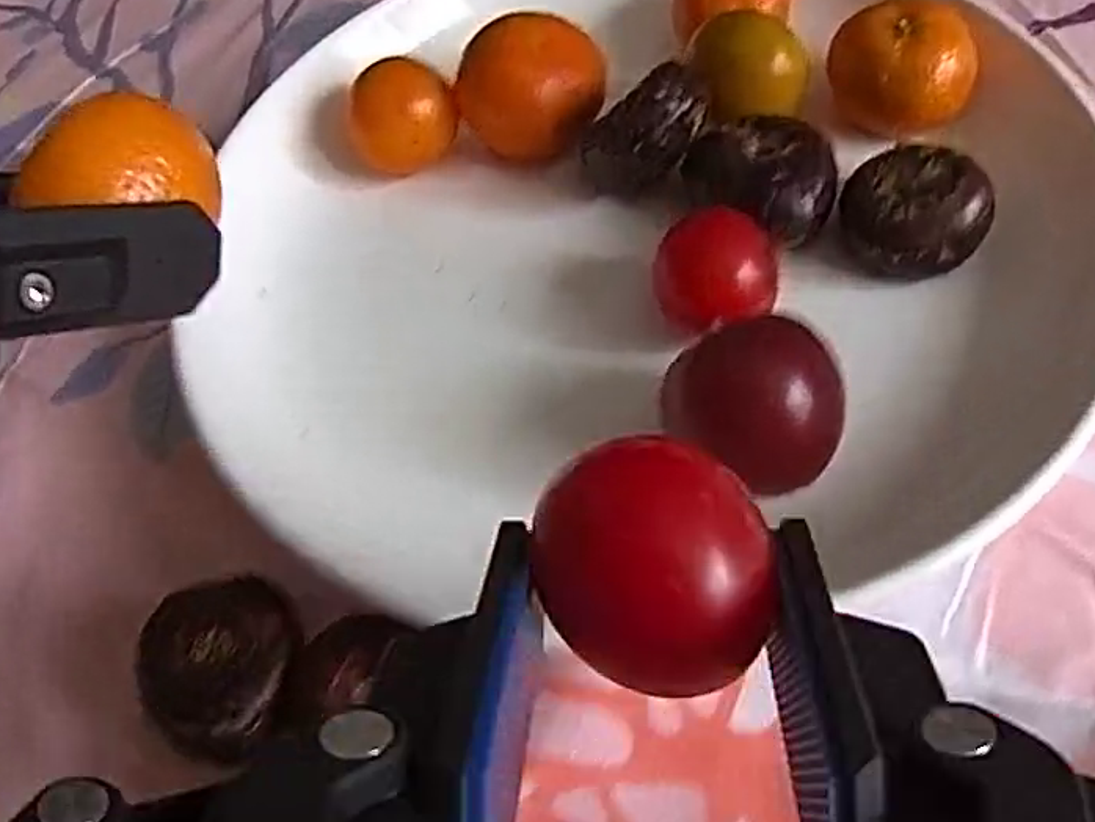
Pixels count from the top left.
<question>A robot ignoring depth compares the image sizes of the orange at pixel <529, 79> and the red tomato at pixel <651, 546>. Would it overestimate or underestimate the true size of the red tomato at pixel <651, 546> relative to the orange at pixel <529, 79>?</question>
<answer>Overestimate</answer>
<question>In pixel coordinates with the origin at the top-left and y increasing downward, which has the larger y value: the red tomato at pixel <651, 546> or the orange at pixel <529, 79>?</question>
<answer>The red tomato</answer>
<question>If a depth cutoff kept only the closer of the red tomato at pixel <651, 546> and the orange at pixel <529, 79>, would the red tomato at pixel <651, 546> be cut out?</question>
<answer>No</answer>
<question>Measuring distance in pixels from the image's bottom edge, which of the red tomato at pixel <651, 546> or the orange at pixel <529, 79> is closer?</question>
<answer>The red tomato</answer>
